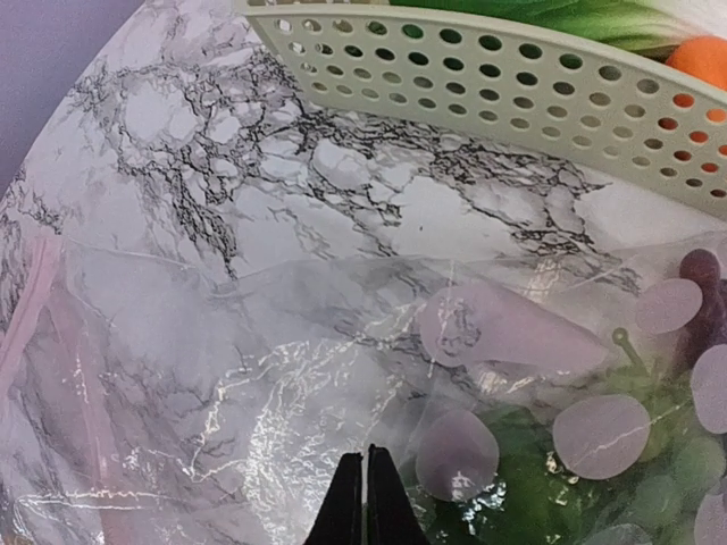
In this image, is the basket at (511, 68) over 0.21 m away from the camera?
[A] No
[B] Yes
=> A
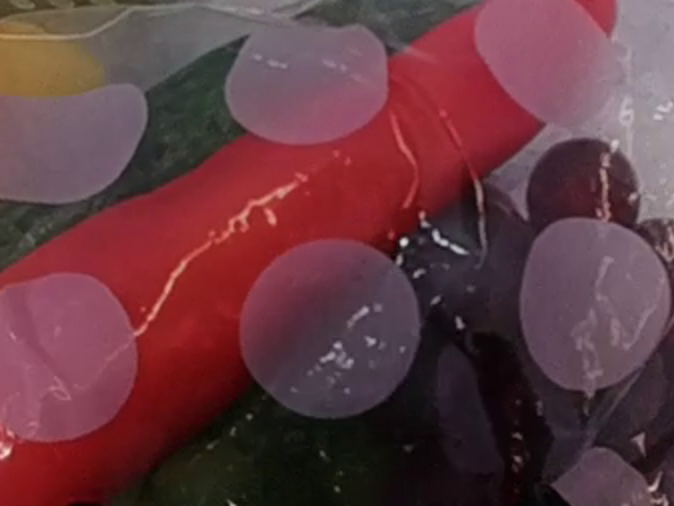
In this image, is the spot at pixel (327, 313) over 0.06 m away from the camera?
[A] No
[B] Yes
=> B
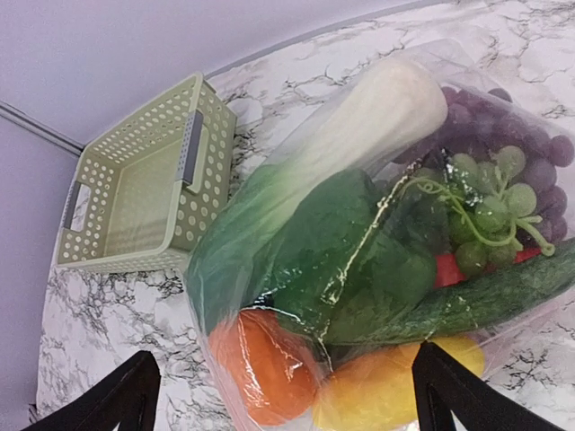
In this image, is the bag at (283, 378) over 0.1 m away from the camera?
[A] No
[B] Yes
=> B
